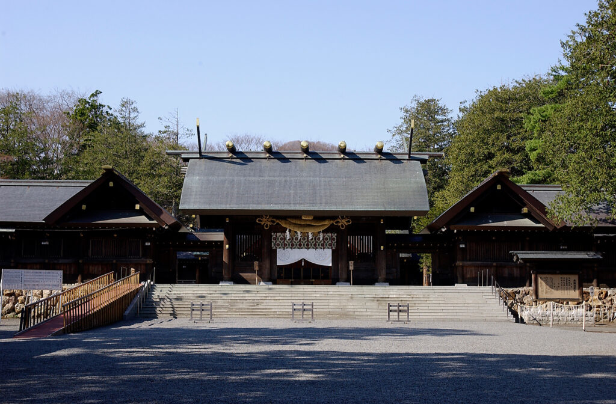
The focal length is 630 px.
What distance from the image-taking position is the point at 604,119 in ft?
74.7

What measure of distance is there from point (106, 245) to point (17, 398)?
19.7m

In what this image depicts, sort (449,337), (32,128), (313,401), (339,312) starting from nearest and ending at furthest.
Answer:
(313,401) < (449,337) < (339,312) < (32,128)

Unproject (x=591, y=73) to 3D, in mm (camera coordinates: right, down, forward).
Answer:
(10775, -4879, 23984)

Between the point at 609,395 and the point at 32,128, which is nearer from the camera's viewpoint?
the point at 609,395

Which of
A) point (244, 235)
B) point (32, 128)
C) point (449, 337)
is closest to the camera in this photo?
point (449, 337)

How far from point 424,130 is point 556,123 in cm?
2945

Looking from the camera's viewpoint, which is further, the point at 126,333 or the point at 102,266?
the point at 102,266

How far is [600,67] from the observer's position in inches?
910

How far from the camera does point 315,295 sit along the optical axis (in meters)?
25.2

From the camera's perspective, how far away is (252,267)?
95.3 feet

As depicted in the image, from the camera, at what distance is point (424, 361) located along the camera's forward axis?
1238cm

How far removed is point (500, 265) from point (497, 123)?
17.6 m

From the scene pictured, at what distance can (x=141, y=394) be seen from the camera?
9031 mm

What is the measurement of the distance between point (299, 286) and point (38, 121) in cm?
3060

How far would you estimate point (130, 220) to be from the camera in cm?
2728

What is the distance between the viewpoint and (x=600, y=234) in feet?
88.6

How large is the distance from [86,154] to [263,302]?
995 inches

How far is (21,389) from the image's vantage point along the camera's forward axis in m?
9.34

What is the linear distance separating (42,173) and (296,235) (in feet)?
75.1

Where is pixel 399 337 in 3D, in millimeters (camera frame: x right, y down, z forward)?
(2420, 3579, 16656)

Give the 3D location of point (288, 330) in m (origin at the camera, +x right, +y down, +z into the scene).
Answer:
(-0.56, 3.69, 18.06)

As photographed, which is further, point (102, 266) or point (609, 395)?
point (102, 266)
